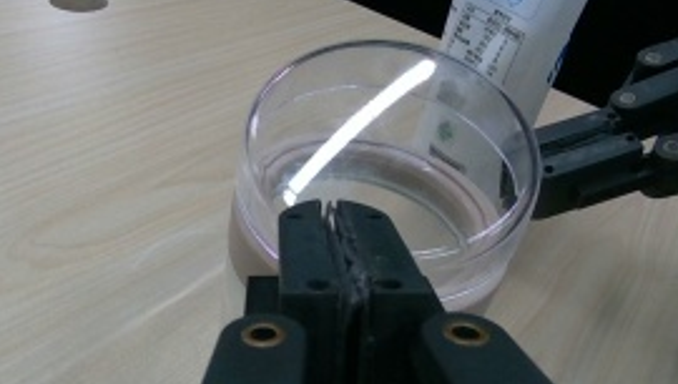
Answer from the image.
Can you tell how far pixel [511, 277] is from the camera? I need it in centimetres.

29.2 cm

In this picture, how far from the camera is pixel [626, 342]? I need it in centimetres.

27.2 cm

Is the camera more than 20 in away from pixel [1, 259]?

Nope

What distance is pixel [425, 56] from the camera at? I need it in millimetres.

166 mm

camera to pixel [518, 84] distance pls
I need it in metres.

0.257 m

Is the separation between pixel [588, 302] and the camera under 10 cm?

Nope

